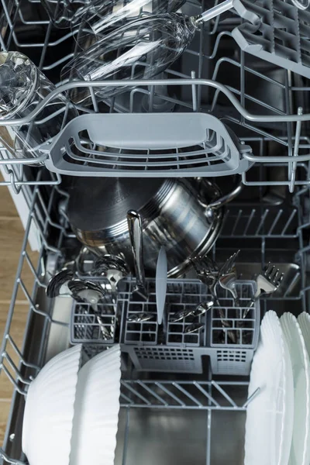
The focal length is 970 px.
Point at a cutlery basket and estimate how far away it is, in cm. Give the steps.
Location: (173, 334)
Edge pixels: (72, 322), (258, 334)
Span in pixels = √((258 − 72)² + (334 − 322)²) = 186 px
Real span ≈ 22.2 cm
Distance from the camera = focal length × real span ÷ span in pixels = 970 × 22.2 ÷ 186 = 115.8 cm
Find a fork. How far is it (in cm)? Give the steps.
Location: (211, 282)
Edge pixels: (203, 256), (232, 342)
Span in pixels = √((232 − 203)² + (342 − 256)²) = 91 px
Real span ≈ 10.6 cm
Distance from the camera = focal length × real span ÷ span in pixels = 970 × 10.6 ÷ 91 = 113.0 cm
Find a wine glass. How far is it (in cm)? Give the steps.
Location: (129, 53)
Edge pixels: (69, 92), (190, 24)
Span in pixels = √((190 − 69)² + (92 − 24)²) = 139 px
Real span ≈ 14.1 cm
Distance from the camera = focal length × real span ÷ span in pixels = 970 × 14.1 ÷ 139 = 98.4 cm
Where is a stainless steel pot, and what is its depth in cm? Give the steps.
Location: (158, 213)
Edge pixels: (68, 213), (222, 221)
Span in pixels = √((222 − 68)² + (221 − 213)²) = 154 px
Real span ≈ 18.4 cm
Distance from the camera = focal length × real span ÷ span in pixels = 970 × 18.4 ÷ 154 = 115.9 cm
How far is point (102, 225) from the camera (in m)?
1.157
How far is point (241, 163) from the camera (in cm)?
94.9
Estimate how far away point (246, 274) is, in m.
1.258
